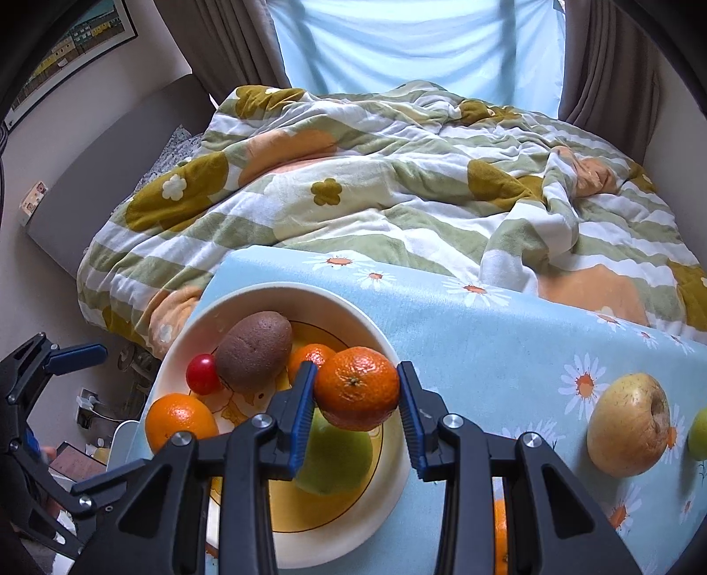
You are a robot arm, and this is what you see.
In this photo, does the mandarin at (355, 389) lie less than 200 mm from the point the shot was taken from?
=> Yes.
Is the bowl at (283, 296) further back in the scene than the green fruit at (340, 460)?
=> Yes.
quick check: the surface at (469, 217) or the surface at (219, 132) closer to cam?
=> The surface at (469, 217).
